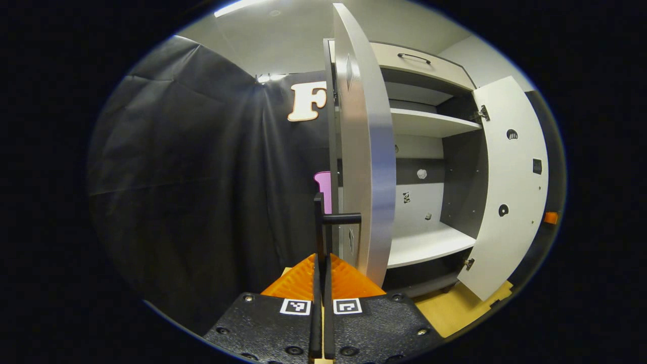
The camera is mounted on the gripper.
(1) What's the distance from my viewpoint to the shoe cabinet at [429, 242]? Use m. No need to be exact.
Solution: 0.47 m
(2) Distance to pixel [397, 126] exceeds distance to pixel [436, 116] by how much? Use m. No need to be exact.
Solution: 0.13 m
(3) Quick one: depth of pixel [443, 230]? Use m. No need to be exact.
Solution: 0.54 m
